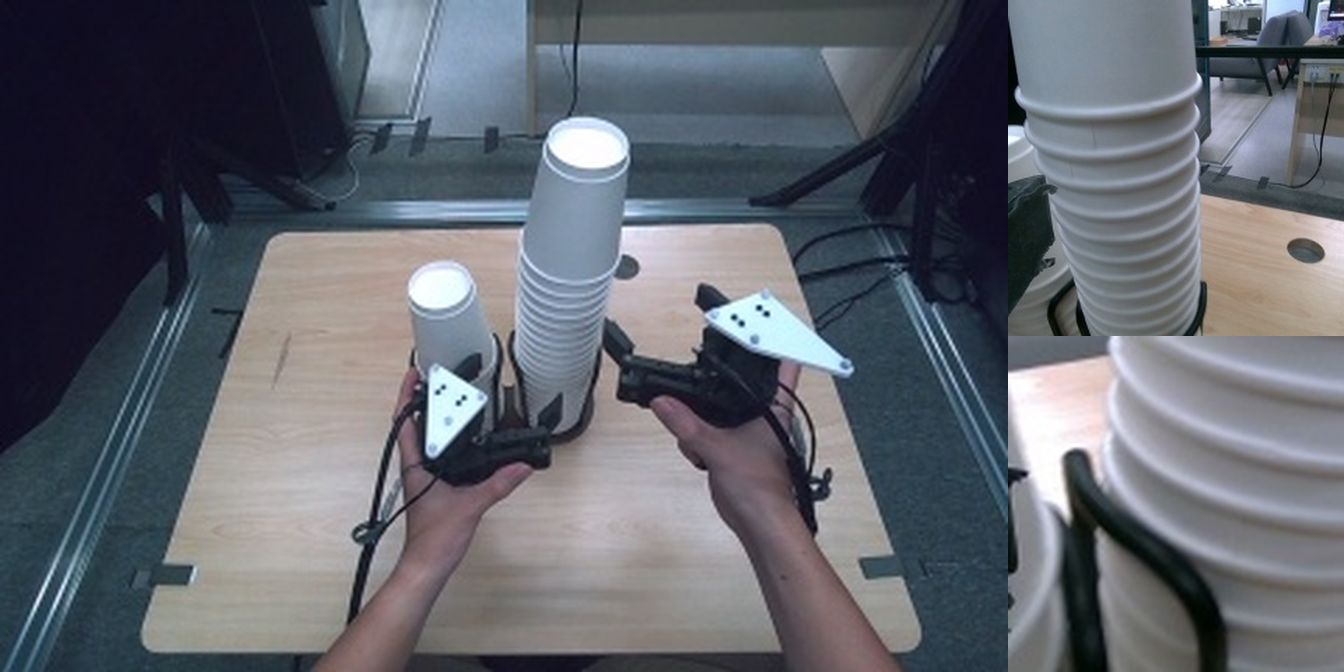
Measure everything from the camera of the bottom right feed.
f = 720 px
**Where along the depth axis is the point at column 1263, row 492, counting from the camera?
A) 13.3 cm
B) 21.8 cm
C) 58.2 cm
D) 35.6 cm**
A)

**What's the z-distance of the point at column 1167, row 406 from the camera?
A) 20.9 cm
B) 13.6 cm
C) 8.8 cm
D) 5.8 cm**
B)

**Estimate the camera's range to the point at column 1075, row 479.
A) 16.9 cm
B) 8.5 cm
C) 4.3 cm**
A)

